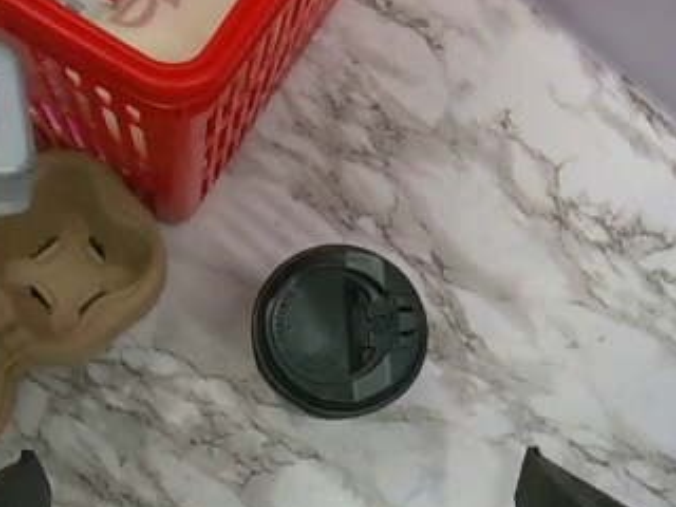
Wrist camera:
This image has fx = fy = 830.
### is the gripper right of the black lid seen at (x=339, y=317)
no

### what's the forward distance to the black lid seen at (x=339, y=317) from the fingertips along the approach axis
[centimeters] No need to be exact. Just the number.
21

